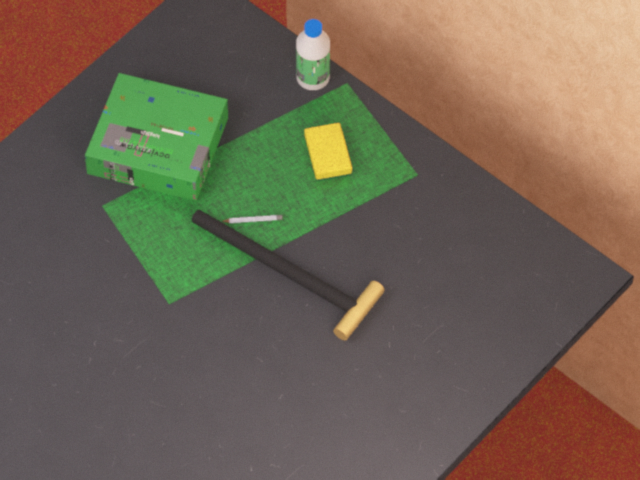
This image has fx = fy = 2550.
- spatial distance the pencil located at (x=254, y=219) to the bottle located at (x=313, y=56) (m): 0.3
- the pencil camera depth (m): 4.3
